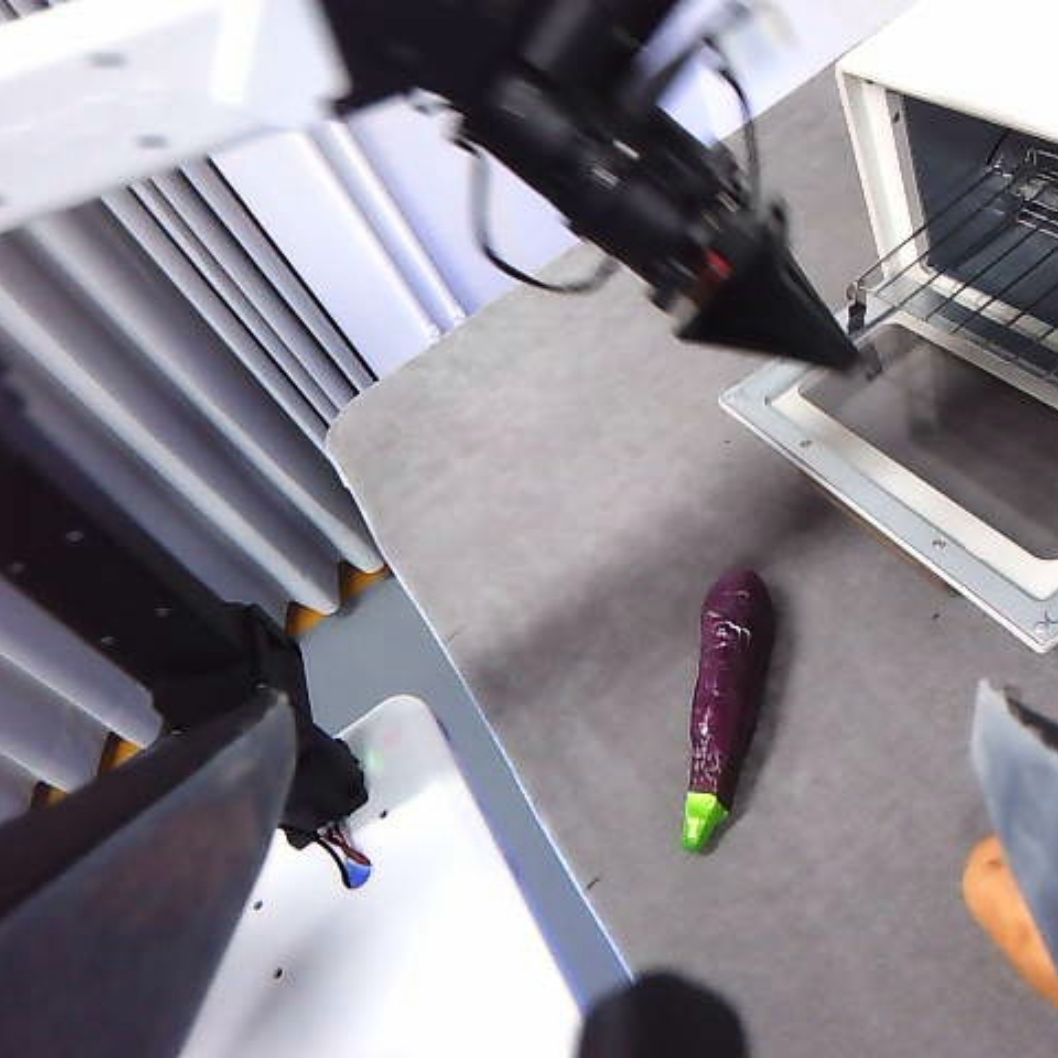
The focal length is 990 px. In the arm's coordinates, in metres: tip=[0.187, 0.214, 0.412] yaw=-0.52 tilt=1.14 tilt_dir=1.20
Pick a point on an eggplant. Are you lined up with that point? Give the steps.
Eggplant: pixel (724, 702)
Going straight down, the gripper lands: below the image
Gap right in the image ≈ -0.063 m
Gap up in the image ≈ 0.243 m
Image right, in the arm's axes = (cos(yaw), sin(yaw)) = (cos(-0.52), sin(-0.52)) = (0.868, -0.497)
Image up, in the arm's axes = (-sin(yaw), cos(yaw)) = (0.497, 0.868)
Move = gap right × image right + gap up × image up = -0.063 × (0.868, -0.497) + 0.243 × (0.497, 0.868) = (0.066, 0.242) m
Target = tip + move = (0.187, 0.214) + (0.066, 0.242) = (0.253, 0.456) m
Length of the move = √(0.066² + 0.242²) = 0.251 m
Lined up (within 0.02 m)? 0.251 ≥ 0.02, so no
